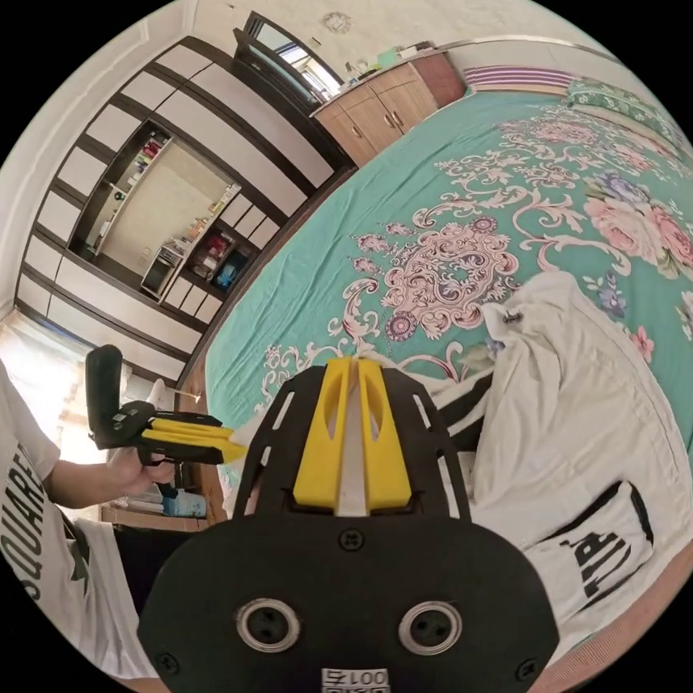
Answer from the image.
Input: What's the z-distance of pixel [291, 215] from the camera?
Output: approximately 2.511 m
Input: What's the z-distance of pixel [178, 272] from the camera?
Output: approximately 2.184 m
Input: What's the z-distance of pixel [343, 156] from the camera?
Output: approximately 2.257 m
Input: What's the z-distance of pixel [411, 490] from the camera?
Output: approximately 0.058 m
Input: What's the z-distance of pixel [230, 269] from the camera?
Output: approximately 2.578 m
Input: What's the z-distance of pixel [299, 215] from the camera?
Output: approximately 2.535 m
